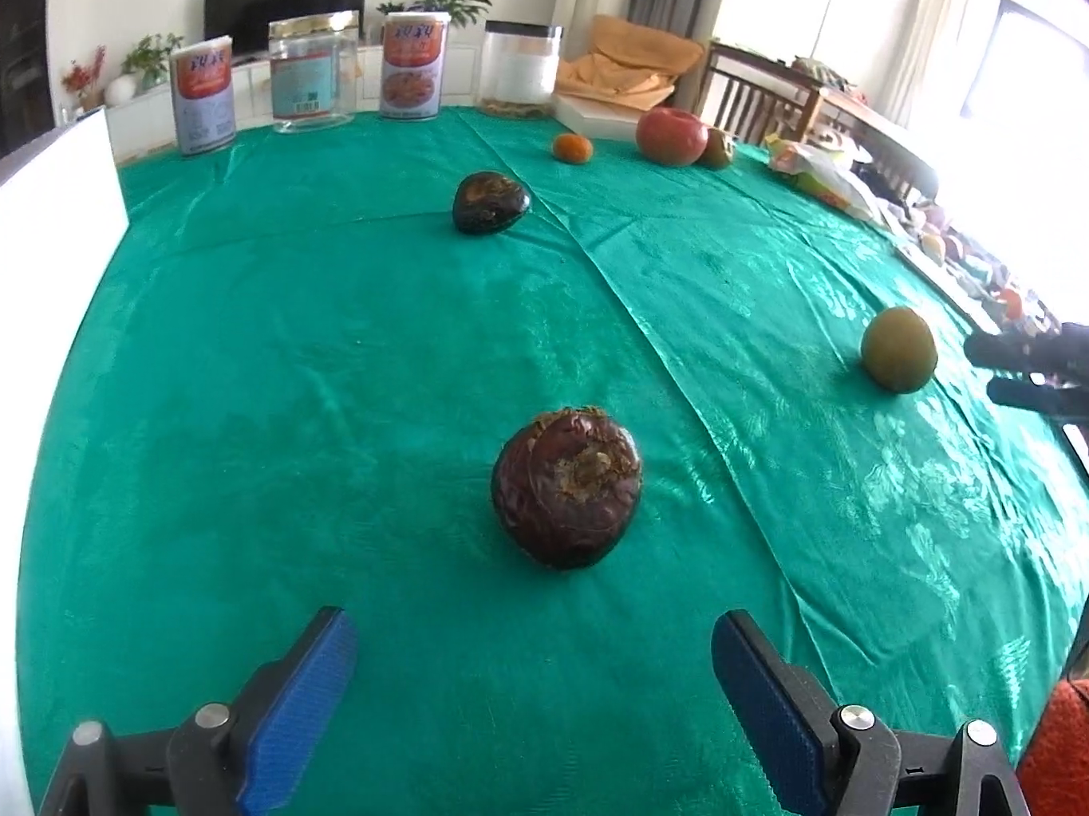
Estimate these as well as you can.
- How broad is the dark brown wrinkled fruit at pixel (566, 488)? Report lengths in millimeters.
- about 43 millimeters
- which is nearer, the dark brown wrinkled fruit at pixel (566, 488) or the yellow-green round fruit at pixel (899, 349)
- the dark brown wrinkled fruit
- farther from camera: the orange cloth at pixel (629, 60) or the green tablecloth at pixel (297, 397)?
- the orange cloth
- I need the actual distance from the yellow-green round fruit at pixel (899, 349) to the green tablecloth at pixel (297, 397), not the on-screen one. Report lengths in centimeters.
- about 28.8 centimeters
